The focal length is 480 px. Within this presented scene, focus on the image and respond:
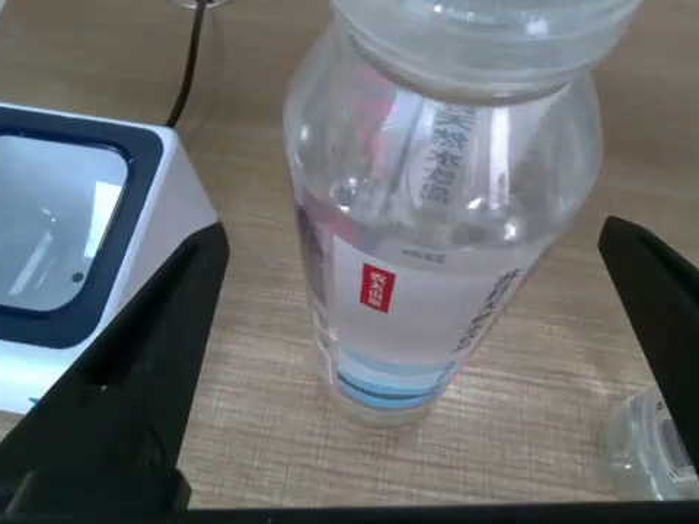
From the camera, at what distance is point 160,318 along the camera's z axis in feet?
0.306

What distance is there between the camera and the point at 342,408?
0.700 ft

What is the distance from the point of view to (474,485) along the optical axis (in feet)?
0.653

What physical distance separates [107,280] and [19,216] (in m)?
0.044

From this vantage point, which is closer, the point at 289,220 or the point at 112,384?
the point at 112,384

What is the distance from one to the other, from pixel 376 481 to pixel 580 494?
8.8 cm

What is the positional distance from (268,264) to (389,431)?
0.340 ft

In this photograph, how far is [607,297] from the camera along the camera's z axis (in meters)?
0.246

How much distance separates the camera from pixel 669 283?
0.088 metres

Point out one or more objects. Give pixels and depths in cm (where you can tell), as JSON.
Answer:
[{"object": "bottle", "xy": [441, 219]}, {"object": "scanner", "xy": [35, 249], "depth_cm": 18.3}]

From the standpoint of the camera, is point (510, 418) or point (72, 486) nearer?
point (72, 486)

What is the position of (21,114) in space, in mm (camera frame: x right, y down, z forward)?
(-137, -62, 204)

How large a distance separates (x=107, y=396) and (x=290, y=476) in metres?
0.142

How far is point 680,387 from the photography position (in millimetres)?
84

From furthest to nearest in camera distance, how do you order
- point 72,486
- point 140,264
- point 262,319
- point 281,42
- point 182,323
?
point 281,42 > point 262,319 > point 140,264 > point 182,323 > point 72,486

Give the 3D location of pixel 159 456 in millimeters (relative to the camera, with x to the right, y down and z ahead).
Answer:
(-32, 33, 82)

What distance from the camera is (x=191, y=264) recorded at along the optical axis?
0.108m

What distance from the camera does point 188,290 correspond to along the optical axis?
0.333ft
